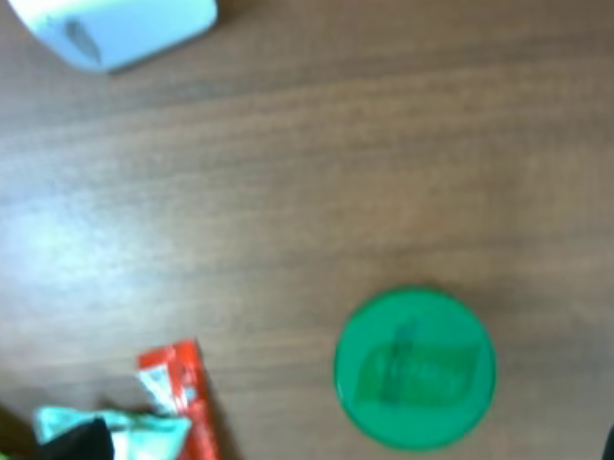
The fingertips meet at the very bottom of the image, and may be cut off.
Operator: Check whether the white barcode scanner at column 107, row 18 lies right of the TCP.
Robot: no
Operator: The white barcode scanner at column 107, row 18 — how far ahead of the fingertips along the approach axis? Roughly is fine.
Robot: approx. 214 mm
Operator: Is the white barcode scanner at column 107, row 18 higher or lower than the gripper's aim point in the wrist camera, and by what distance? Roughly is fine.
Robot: 74 mm up
